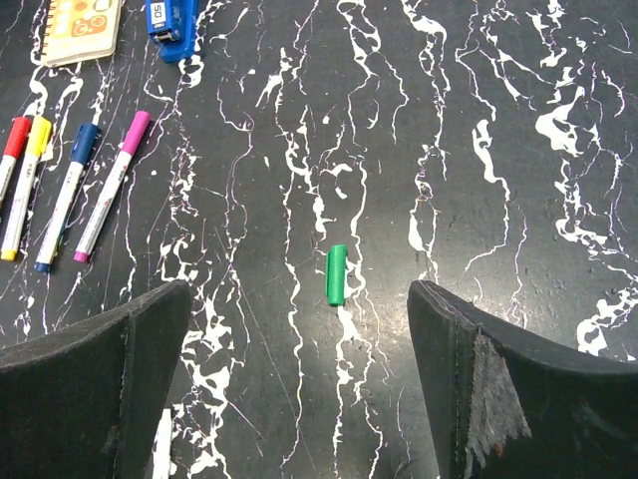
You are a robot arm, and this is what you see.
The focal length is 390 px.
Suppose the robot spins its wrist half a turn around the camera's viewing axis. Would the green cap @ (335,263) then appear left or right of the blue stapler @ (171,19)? Left
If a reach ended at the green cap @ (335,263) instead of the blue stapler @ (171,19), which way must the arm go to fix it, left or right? Left
